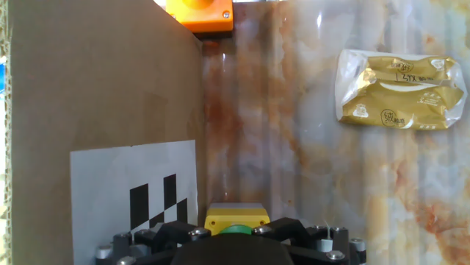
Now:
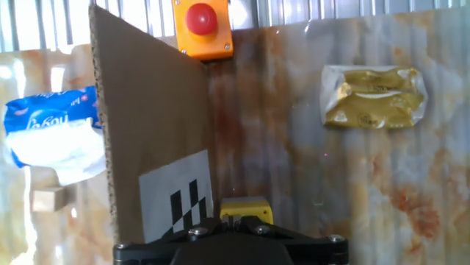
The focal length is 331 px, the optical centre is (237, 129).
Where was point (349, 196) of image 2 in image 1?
[366, 210]
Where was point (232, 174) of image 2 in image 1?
[224, 175]
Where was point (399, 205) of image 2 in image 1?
[427, 225]
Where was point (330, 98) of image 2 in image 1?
[348, 87]
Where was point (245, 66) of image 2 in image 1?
[247, 46]
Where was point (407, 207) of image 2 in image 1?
[436, 228]
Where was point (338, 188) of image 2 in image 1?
[352, 199]
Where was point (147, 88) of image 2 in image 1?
[103, 34]
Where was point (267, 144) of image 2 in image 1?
[269, 141]
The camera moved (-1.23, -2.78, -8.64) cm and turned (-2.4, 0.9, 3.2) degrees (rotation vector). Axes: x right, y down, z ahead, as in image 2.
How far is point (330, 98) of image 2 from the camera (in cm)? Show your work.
In image 1: (348, 87)
Lens distortion: small
Without the rotation = (348, 87) rotated by (2.4, -0.9, -3.2) degrees = (340, 67)
Shift in y = 67 - 98 = -31 px
Pixels from centre = 67 - 129 = -62 px
Depth = (focal length · move down - pixels from centre · move ahead) / shift = (331 · (-2.78) - (-62) · (-8.64)) / (-31) = (-920.18 - 535.68) / (-31) = -1455.86 / (-31) = 47.0 cm
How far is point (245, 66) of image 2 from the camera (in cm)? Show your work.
In image 1: (247, 46)
Lens distortion: small
Without the rotation = (247, 46) rotated by (2.4, -0.9, -3.2) degrees = (237, 31)
Shift in y = 31 - 66 = -35 px
Pixels from centre = 31 - 129 = -98 px
Depth = (focal length · move down - pixels from centre · move ahead) / shift = (331 · (-2.78) - (-98) · (-8.64)) / (-35) = (-920.18 - 846.72) / (-35) = -1766.9 / (-35) = 50.5 cm
